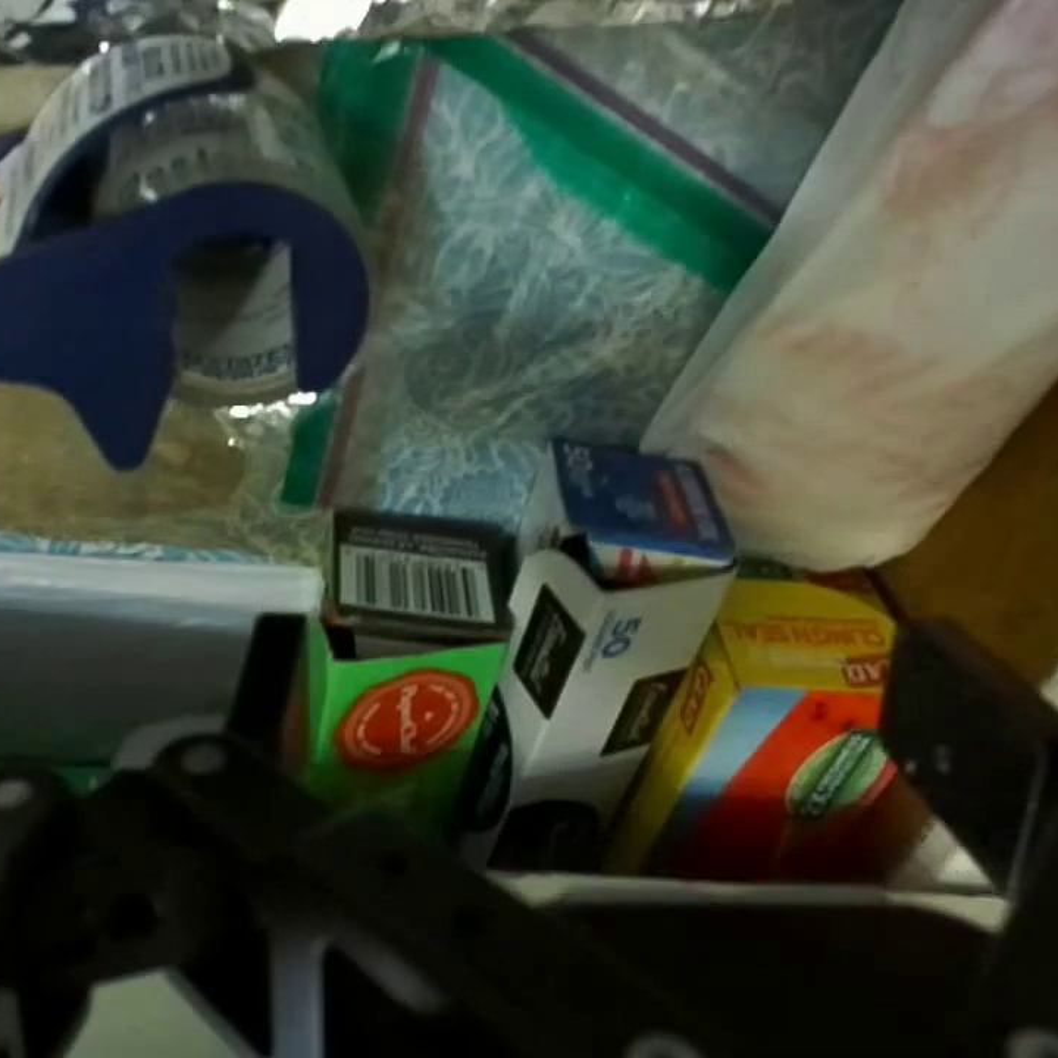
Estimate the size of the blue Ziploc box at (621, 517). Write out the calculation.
Physical size ~ 5.0 cm
Opposite edges: (532, 499), (732, 541)
Apparent size = sqrt((732 - 532)**2 + (541 - 499)**2) = 204 px
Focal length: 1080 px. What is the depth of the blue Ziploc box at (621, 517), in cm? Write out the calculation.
Distance = focal length * physical size / apparent size = 1080 * 5.0 / 204 = 26.5 cm
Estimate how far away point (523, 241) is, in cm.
24.8
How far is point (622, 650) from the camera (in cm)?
25.7
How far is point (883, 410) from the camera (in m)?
0.249
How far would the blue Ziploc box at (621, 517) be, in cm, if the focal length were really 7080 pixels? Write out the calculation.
Distance = focal length * physical size / apparent size = 7080 * 5.0 / 204 = 173.5 cm
